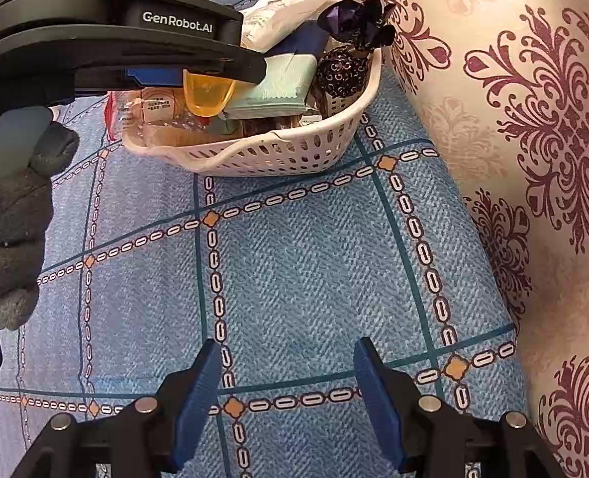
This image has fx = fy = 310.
The jelly cup at [208, 95] appears at a camera distance of 143 millimetres.
Straight-line distance, the basket at [270, 152] to the jelly cup at [208, 95]: 46 millimetres.
From where the picture was taken, the basket at [270, 152] is about 147 millimetres away.
